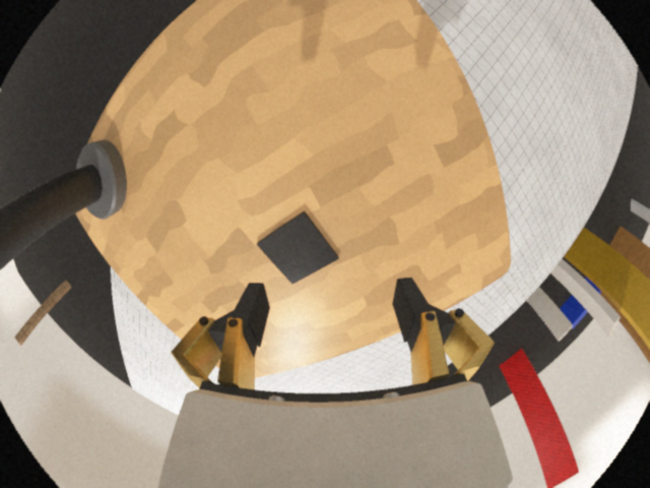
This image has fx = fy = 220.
What's the range from the camera to the point at x=325, y=14 in mm? Digits only. -> 106
What's the range from the camera to the tile seen at x=298, y=248 in mm? Digits only. -> 197
What's the range from the camera to the point at x=285, y=346 in mm? Digits only. -> 272
What's the range from the camera to the point at x=453, y=69 in mm? Digits only. -> 122
What's the range from the camera to the point at x=339, y=69 in mm? Digits only. -> 130
What's the range from the camera to the point at x=481, y=44 in mm? Digits only. -> 105
